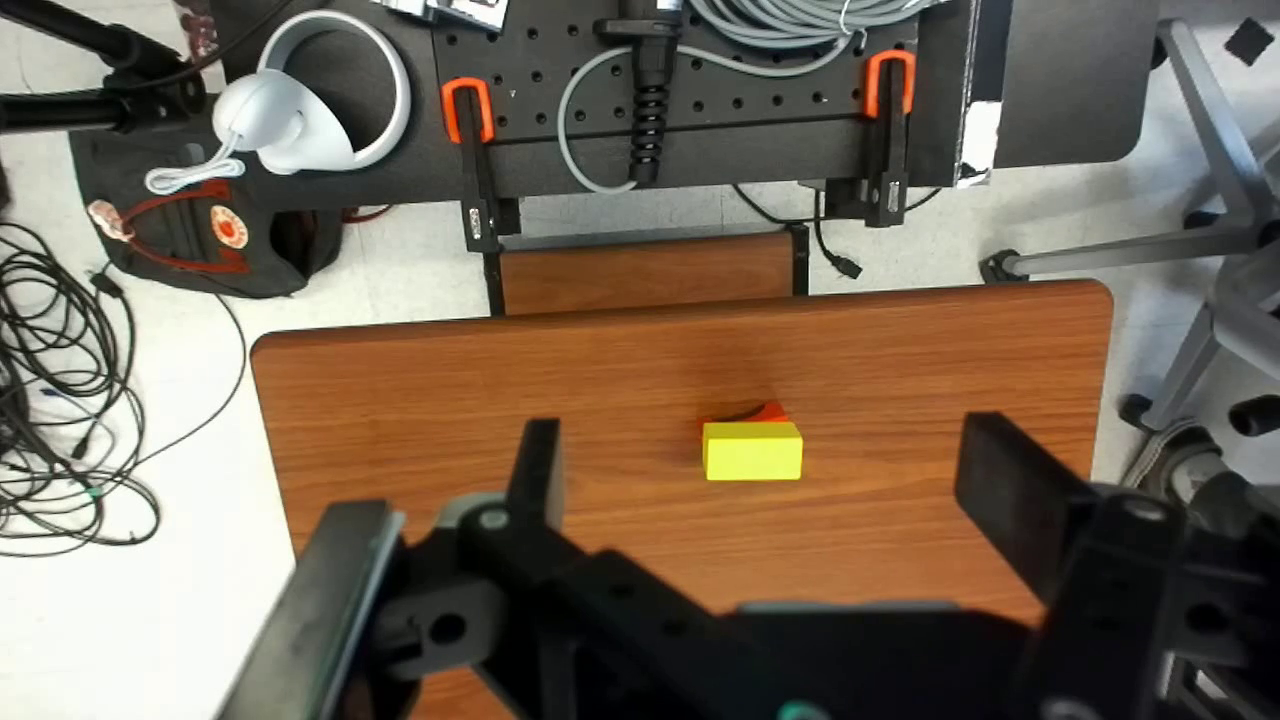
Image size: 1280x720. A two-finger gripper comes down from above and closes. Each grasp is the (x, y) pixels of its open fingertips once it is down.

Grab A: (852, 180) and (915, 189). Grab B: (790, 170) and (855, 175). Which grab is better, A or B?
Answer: A

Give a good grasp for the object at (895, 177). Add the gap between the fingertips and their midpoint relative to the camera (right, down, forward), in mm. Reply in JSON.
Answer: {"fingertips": [[858, 142], [916, 140]], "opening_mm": 39, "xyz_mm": [166, -150, 496]}

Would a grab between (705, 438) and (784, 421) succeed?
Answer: No

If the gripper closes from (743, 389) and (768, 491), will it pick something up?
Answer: Yes

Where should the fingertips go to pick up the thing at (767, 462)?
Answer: [[682, 457], [814, 438]]

